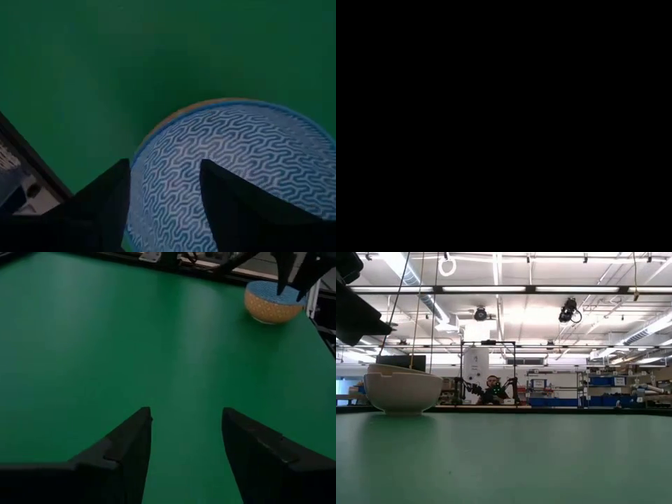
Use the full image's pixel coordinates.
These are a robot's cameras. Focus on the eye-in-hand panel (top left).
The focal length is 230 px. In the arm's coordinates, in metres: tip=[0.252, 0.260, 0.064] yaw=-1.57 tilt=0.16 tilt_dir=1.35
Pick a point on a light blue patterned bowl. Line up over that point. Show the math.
Light blue patterned bowl: pixel (248, 168)
Spot straight below the gripper: (166, 157)
Error right in the picture ≈ 0.041 m
Error up in the picture ≈ -0.003 m
Picture right, in the arm's axes = (cos(yaw), sin(yaw)) = (cos(-1.57), sin(-1.57)) = (0.001, -1.000)
Picture up, in the arm's axes = (-sin(yaw), cos(yaw)) = (1.000, 0.001)
Move = error right × picture right + error up × picture up = 0.041 × (0.001, -1.000) + (-0.003) × (1.000, 0.001) = (-0.003, -0.041) m
Target = tip + move = (0.252, 0.260) + (-0.003, -0.041) = (0.249, 0.219) m
Length of the move = √((-0.003)² + (-0.041)²) = 0.041 m
Lined up to begin with (within 0.02 m)? 0.041 ≥ 0.02, so no
